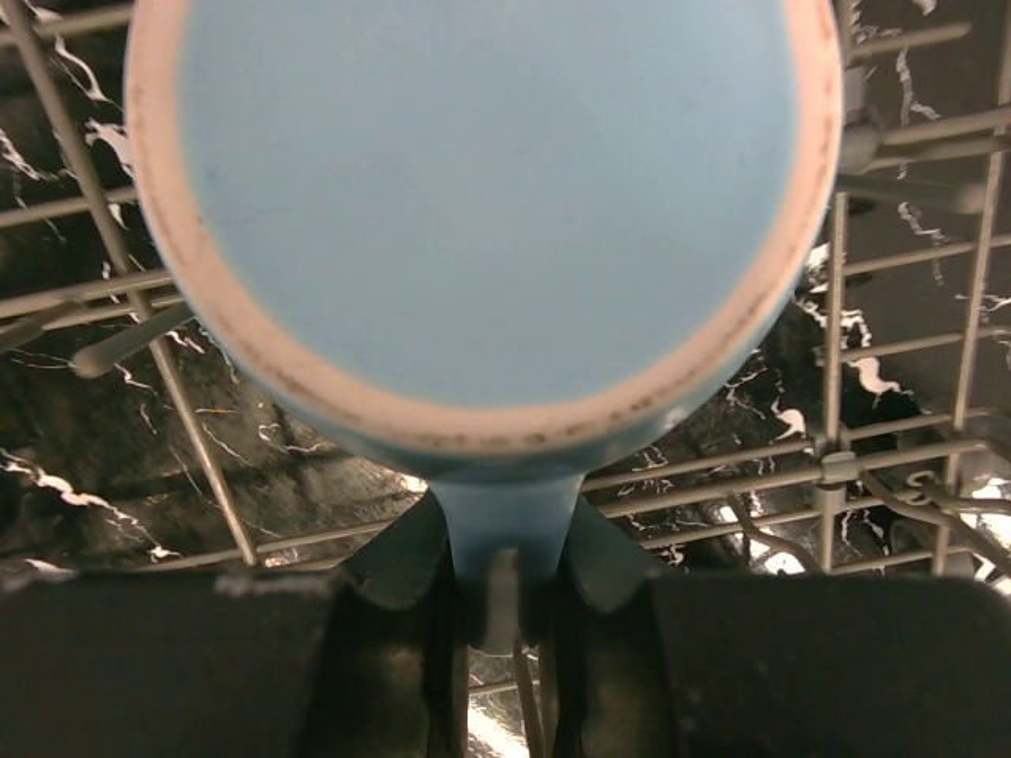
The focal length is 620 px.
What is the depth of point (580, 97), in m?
0.066
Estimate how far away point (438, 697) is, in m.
0.072
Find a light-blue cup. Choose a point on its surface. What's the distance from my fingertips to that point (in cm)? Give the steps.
Where the fingertips would meet: at (504, 466), depth ≈ 14.9 cm
Light-blue cup: at (490, 232), depth ≈ 6.4 cm
Ahead = object depth - fingertip depth = 6.4 - 14.9 = -8.5 cm
Right of the fingertips ≈ 0.0 cm
Down from the fingertips ≈ -3.5 cm
Distance = √(ahead² + right² + down²) = √((-8.5)² + 0.0² + (-3.5)²) = 9.2 cm
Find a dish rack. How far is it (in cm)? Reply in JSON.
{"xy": [945, 512], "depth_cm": 21.7}
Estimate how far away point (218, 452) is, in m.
0.227
